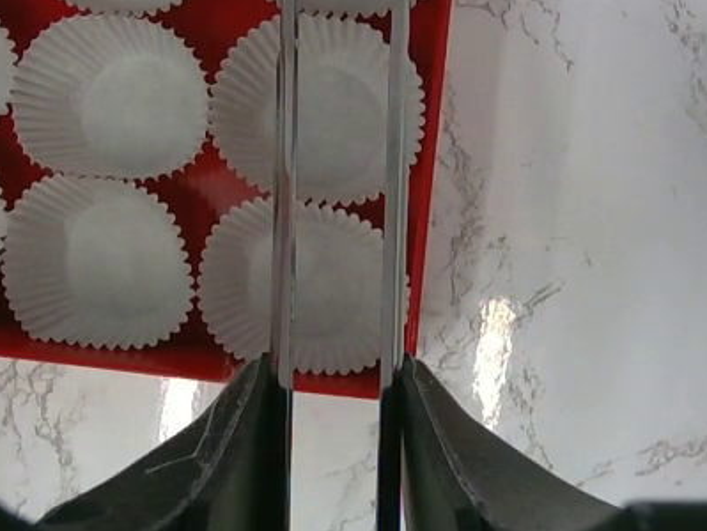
Which of point x=202, y=71 and point x=365, y=473 is the camera farther from? Point x=365, y=473.
Point x=140, y=137 — depth (cm)? 26.6 centimeters.
Along the viewing direction, how far away is point x=573, y=193 (cm)? 27.8 centimeters.
How far are point x=140, y=137 and point x=202, y=71 from each other (cm)? 3.5 centimeters.
